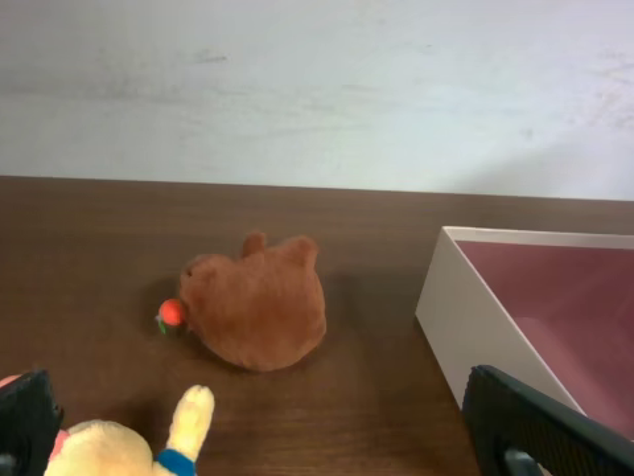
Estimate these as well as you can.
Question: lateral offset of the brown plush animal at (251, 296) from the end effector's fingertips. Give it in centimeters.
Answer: 0.9 centimetres left

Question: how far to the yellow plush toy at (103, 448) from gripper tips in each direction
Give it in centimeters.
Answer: 7.4 centimetres left; 10.2 centimetres down; 6.4 centimetres forward

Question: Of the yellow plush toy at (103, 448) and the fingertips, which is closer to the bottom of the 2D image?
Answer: the yellow plush toy at (103, 448)

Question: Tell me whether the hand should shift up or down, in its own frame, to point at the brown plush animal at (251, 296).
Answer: down

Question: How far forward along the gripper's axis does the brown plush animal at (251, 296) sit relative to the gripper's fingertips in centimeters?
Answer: 17.9 centimetres

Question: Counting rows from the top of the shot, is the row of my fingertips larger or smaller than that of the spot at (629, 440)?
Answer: smaller

